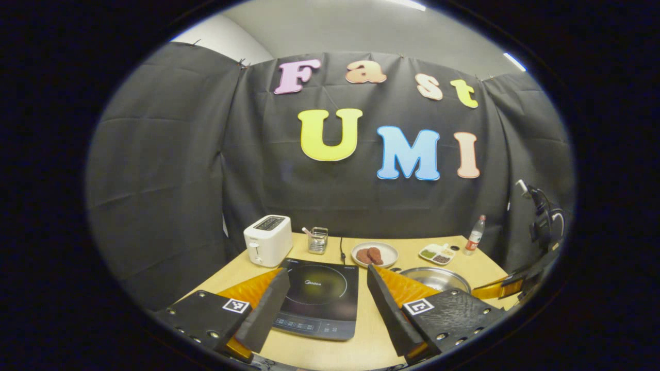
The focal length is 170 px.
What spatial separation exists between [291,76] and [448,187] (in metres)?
1.328

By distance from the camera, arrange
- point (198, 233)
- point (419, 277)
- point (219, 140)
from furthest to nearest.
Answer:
point (219, 140) → point (198, 233) → point (419, 277)

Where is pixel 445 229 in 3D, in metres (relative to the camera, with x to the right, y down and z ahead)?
(0.765, 0.291, 0.866)

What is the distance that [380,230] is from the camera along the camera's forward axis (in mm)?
921

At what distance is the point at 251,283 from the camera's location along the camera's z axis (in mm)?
104

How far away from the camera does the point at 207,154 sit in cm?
80.4

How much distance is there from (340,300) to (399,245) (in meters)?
0.544

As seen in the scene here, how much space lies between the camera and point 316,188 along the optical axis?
933 mm

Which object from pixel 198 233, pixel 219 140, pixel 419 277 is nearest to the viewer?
pixel 419 277

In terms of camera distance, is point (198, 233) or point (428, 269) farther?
point (198, 233)

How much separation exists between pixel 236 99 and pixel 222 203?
2.927ft

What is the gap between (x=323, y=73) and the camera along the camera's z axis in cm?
82.2

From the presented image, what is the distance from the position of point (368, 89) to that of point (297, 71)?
20.15 inches

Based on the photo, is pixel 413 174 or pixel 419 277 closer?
pixel 419 277

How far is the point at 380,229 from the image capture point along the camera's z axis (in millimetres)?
921

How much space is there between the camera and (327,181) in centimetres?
92.0

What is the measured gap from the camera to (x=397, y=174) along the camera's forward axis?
2.831 feet

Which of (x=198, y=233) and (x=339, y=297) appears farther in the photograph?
(x=198, y=233)

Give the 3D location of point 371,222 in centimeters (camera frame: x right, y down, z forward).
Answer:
(24.6, 21.6, 92.2)

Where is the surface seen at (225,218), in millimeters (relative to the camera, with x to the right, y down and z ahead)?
(-782, 240, 1054)

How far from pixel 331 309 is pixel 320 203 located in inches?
26.31

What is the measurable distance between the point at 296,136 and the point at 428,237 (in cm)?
108.6

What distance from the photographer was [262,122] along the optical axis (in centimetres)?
92.0
